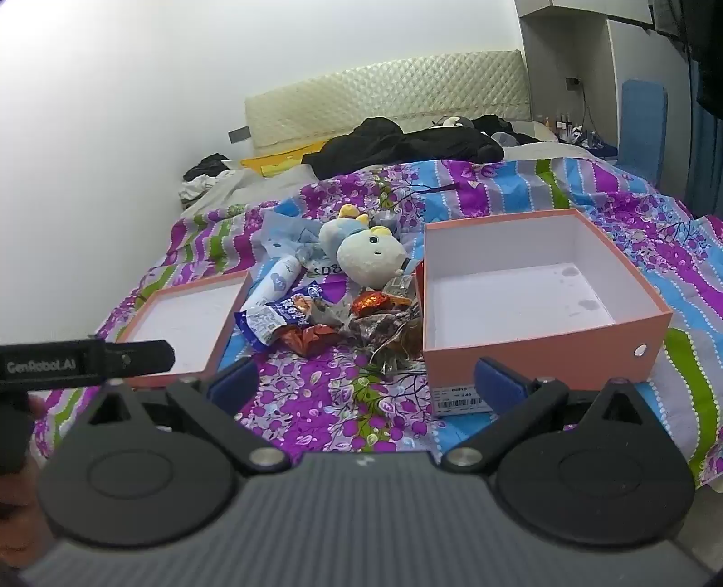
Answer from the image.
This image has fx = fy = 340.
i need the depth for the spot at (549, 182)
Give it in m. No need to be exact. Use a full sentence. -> From where the picture was taken, the spot at (549, 182) is about 0.8m away.
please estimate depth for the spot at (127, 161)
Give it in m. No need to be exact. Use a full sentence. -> Seen from the camera, the spot at (127, 161) lies at a depth of 1.4m.
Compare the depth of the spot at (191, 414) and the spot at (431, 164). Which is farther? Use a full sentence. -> Given the spot at (191, 414) and the spot at (431, 164), the farther one from the lens is the spot at (431, 164).
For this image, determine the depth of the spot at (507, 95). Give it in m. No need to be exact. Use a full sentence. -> The spot at (507, 95) is at a depth of 1.7m.
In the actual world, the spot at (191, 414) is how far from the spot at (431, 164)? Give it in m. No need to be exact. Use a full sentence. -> A string stretched from the spot at (191, 414) to the spot at (431, 164) would measure 0.9m.
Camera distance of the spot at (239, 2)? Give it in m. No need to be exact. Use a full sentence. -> Seen from the camera, the spot at (239, 2) lies at a depth of 1.5m.
